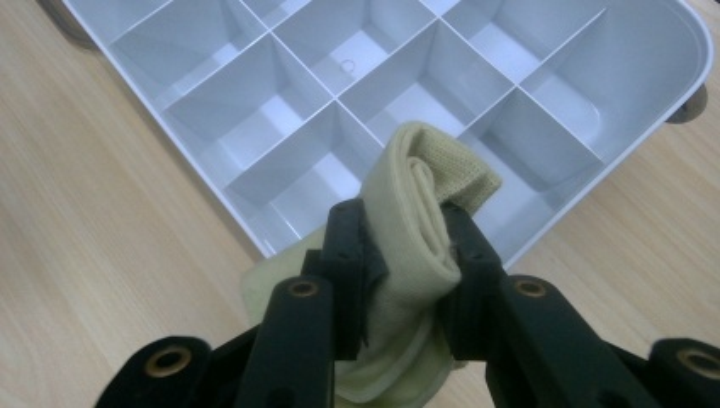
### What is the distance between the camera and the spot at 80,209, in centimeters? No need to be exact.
26 centimeters

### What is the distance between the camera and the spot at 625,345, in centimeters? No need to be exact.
22 centimeters

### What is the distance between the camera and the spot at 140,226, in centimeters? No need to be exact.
26 centimeters

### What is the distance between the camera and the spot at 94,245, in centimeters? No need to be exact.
26 centimeters

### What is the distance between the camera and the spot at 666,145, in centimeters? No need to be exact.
25 centimeters

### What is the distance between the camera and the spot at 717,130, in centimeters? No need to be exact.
25 centimeters

